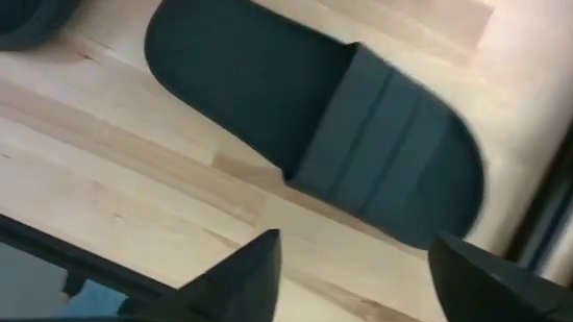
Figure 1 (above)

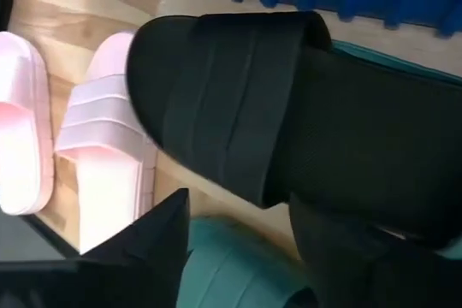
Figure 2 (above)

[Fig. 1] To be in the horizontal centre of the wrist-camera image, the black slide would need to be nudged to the right.
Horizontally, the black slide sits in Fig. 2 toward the right.
